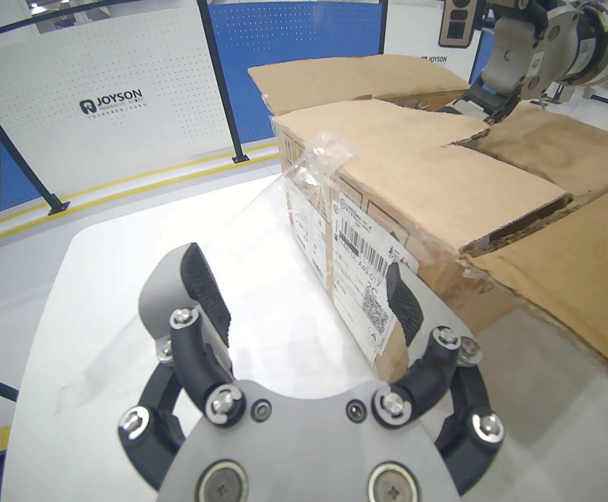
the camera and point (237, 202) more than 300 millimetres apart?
yes
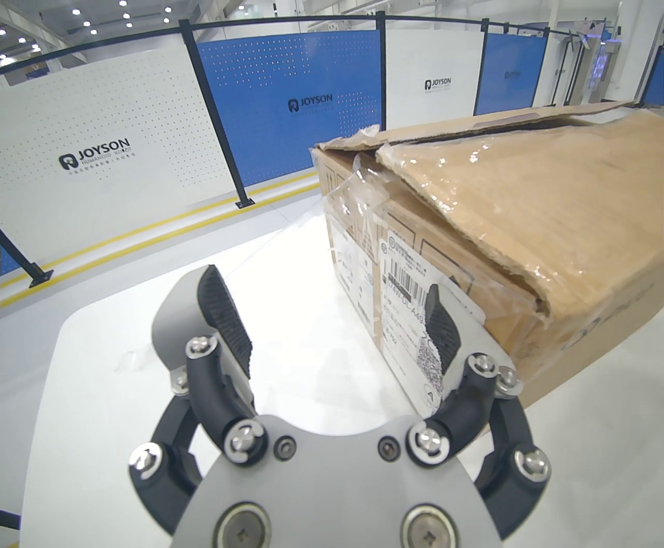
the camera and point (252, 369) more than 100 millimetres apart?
yes
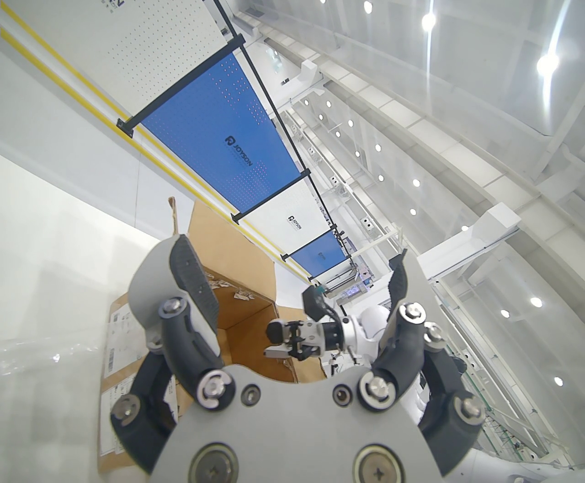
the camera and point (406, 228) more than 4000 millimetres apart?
yes
